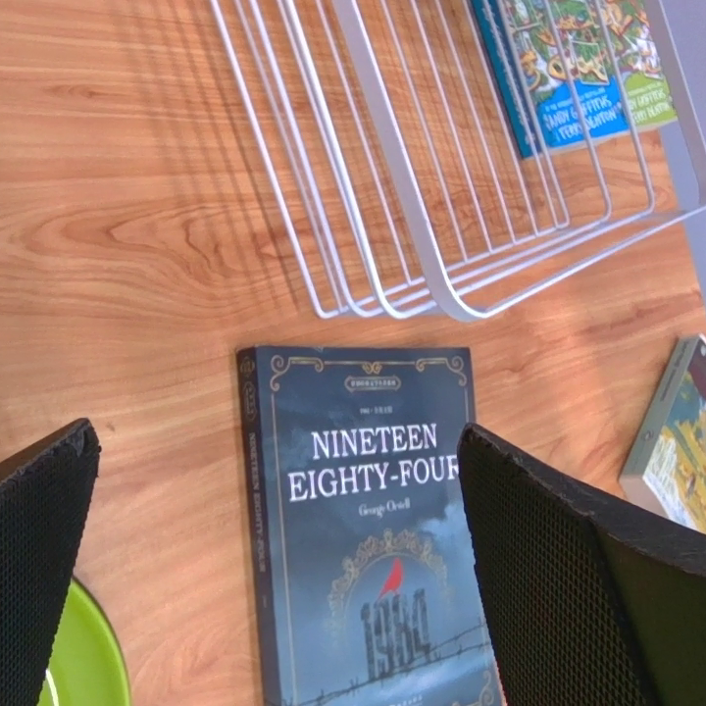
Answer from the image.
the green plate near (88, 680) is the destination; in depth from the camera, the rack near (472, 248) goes closer
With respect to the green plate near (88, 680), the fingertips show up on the right side of the frame.
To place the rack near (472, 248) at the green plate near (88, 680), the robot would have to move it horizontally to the left in the image.
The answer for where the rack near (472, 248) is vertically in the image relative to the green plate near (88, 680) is up.
